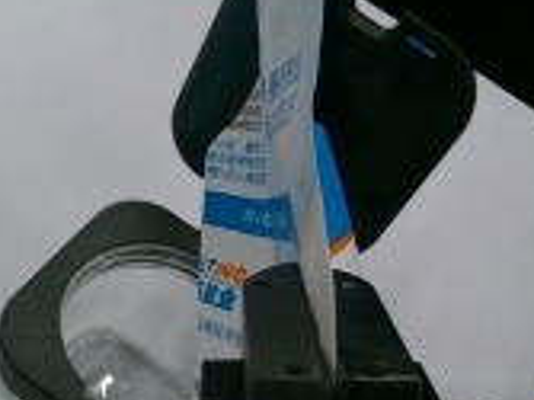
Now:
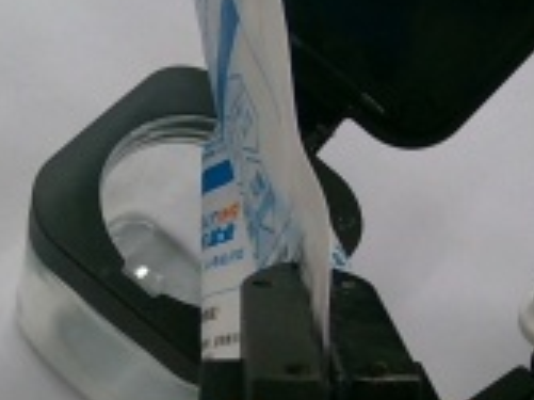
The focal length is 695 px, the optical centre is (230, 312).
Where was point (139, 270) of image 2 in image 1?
[104, 381]
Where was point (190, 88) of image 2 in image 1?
[140, 219]
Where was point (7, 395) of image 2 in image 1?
out of view
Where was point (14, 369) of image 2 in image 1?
out of view
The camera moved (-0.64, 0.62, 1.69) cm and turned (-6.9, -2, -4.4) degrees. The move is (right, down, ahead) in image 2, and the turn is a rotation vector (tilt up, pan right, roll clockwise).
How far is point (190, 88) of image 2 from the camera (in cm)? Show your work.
In image 1: (140, 219)
Lens distortion: small
With the camera's turn undone = (140, 219) rotated by (6.9, 2, 4.4) degrees = (173, 127)
Parallax in y = 127 - 88 = 39 px
Pixels from centre = 127 - 312 = -185 px
Depth = (focal length * move down - pixels from centre * move ahead) / parallax = (695 * 0.62 - (-185) * 1.69) / 39 = (430.9 - (-312.65)) / 39 = 743.55 / 39 = 19.1 cm
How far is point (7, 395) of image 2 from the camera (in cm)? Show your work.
In image 1: out of view, so can't triangulate
Depth: about 22.2 cm
